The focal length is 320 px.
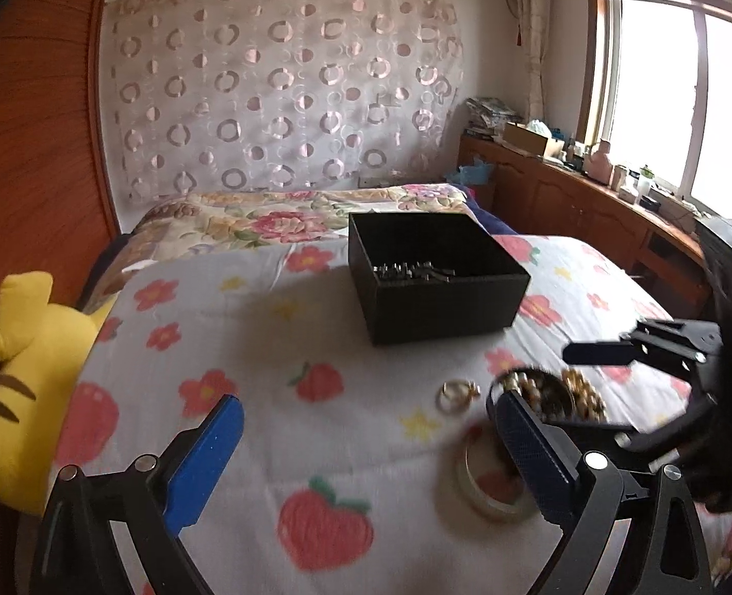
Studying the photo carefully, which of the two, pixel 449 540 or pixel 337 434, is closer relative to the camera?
pixel 449 540

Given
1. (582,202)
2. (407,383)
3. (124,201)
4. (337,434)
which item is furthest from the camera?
(124,201)

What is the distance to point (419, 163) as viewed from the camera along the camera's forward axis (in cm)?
206.2

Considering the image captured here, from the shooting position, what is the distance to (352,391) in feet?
0.668

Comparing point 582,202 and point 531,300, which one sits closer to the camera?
point 531,300

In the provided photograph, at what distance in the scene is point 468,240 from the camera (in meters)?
0.315

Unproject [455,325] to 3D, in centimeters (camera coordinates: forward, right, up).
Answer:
(23.9, 6.9, -2.2)

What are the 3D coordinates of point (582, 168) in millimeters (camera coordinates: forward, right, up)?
(1415, 1251, 761)

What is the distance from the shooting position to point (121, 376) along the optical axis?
190mm

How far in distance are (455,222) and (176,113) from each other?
77.01 inches

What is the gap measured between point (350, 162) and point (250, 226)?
119.3cm

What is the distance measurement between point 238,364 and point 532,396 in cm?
20.2

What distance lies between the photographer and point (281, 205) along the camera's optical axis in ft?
3.916

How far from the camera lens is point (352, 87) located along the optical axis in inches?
65.59

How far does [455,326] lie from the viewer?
24.0 centimetres

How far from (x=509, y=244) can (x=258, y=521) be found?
41.8cm

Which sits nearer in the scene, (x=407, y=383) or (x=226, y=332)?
(x=407, y=383)

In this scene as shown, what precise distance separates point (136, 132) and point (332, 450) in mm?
2168

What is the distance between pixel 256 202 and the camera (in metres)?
1.197

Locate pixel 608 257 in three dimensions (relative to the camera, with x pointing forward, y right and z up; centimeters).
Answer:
(113.1, 110.5, 19.4)

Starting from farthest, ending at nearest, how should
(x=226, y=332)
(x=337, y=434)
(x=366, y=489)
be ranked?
1. (x=226, y=332)
2. (x=337, y=434)
3. (x=366, y=489)

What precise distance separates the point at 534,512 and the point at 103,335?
0.365 m

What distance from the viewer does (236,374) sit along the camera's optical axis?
0.680 feet
